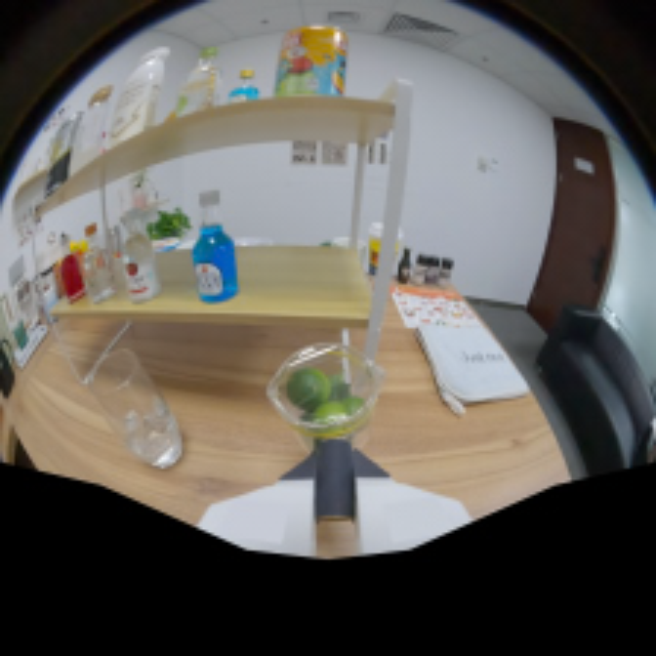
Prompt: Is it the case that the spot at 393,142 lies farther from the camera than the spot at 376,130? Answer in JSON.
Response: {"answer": false}

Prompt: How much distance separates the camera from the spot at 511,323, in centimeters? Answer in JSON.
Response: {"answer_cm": 195.4}

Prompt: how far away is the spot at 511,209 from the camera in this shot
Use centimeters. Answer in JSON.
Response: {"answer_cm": 168.0}

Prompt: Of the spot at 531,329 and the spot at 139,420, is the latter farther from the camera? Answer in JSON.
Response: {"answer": false}

